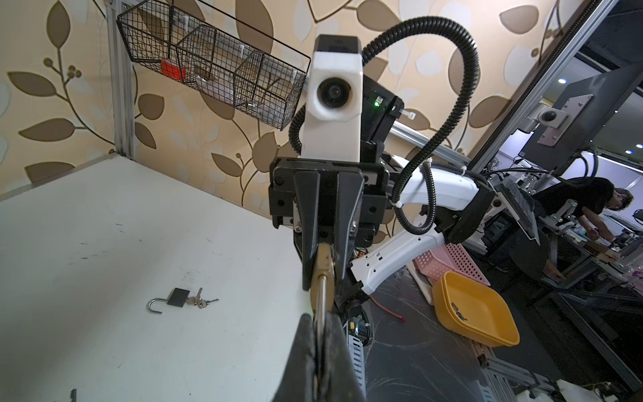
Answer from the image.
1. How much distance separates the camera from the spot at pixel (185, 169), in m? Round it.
0.78 m
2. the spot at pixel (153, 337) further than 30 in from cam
No
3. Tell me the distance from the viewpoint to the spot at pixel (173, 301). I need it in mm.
443 mm
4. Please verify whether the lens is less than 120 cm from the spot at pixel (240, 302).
Yes
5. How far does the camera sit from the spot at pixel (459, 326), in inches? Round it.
25 in
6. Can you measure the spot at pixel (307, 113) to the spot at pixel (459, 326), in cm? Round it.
75 cm
